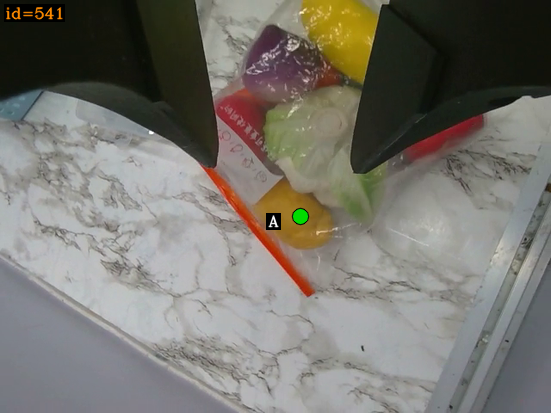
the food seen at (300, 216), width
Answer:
2.9 inches
